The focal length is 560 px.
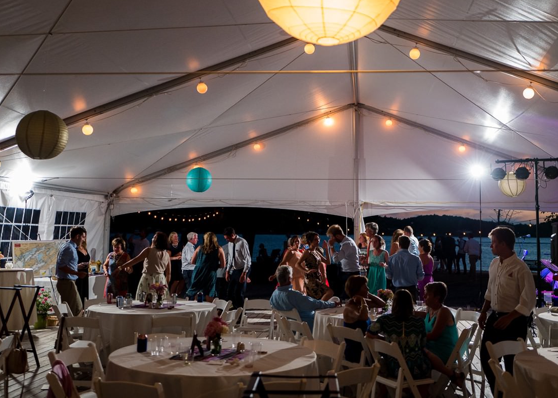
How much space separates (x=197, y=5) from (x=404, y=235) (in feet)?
13.1

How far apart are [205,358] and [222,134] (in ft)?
23.0

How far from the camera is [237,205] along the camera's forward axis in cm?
1185

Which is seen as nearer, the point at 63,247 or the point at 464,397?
the point at 464,397

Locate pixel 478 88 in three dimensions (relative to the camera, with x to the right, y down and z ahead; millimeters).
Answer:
(2664, -1485, 7228)

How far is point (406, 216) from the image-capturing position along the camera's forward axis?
1210 cm

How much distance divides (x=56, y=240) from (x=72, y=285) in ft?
10.8

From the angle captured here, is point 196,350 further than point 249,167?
No

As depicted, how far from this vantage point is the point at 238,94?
26.9ft

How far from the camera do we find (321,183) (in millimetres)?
11332

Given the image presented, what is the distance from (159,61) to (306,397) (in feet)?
13.5

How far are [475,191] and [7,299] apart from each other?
27.2ft

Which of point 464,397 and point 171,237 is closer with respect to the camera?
point 464,397

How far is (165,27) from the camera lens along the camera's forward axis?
526 cm

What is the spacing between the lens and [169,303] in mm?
6094

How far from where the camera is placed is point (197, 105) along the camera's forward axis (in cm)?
813

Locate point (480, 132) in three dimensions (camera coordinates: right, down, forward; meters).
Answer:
(3.46, -1.15, 9.33)

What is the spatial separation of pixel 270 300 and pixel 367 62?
409cm

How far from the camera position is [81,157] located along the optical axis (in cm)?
928

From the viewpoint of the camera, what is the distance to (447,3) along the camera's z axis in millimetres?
4973

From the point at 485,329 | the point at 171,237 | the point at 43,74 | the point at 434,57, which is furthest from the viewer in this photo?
the point at 171,237

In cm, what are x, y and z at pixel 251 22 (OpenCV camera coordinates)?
(-29, -186, 580)

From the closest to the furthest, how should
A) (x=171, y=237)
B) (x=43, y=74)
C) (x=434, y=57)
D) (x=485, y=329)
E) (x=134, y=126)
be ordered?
1. (x=485, y=329)
2. (x=43, y=74)
3. (x=434, y=57)
4. (x=134, y=126)
5. (x=171, y=237)
